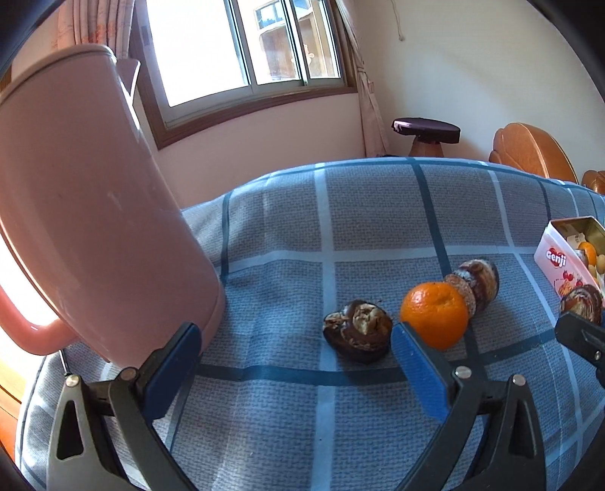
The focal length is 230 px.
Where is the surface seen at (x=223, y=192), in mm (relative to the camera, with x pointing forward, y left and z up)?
(1013, 338, 311)

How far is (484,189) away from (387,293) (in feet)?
0.565

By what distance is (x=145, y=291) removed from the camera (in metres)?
0.121

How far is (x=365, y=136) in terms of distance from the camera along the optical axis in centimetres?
197.8

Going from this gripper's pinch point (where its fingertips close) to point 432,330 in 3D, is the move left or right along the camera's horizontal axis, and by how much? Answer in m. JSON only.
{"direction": "right", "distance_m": 0.081}

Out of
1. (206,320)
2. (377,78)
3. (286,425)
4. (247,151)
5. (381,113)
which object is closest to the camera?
(286,425)

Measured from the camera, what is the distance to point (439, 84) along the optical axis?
4.561 feet

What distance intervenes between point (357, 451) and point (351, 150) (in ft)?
6.975

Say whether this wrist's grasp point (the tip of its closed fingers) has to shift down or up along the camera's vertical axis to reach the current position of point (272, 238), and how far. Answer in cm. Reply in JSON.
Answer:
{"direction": "up", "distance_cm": 5.4}

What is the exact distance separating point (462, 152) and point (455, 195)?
2.367 metres

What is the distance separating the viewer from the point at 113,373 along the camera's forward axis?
144mm

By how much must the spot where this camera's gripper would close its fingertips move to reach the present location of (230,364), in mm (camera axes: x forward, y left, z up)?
(17, 46, -41)

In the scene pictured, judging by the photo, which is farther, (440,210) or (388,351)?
(440,210)

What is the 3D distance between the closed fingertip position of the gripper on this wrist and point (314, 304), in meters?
0.043

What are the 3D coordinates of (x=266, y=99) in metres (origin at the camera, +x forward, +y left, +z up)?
(1.005, 0.156, 0.843)

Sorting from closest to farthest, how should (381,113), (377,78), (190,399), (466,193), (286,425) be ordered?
(286,425) → (190,399) → (466,193) → (377,78) → (381,113)

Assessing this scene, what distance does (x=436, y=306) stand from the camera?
116 mm

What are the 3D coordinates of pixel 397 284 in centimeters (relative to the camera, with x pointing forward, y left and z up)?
(17.3, -8.2, -2.1)

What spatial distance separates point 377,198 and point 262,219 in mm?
113

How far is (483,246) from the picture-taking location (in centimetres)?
17.3

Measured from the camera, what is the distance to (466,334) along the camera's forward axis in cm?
12.6

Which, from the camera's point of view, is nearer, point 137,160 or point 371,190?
point 137,160

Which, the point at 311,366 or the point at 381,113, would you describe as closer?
the point at 311,366

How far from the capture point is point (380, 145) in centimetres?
201.8

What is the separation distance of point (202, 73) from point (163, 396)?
4.014ft

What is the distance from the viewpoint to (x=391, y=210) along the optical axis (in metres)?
0.200

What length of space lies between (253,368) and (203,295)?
6.7 cm
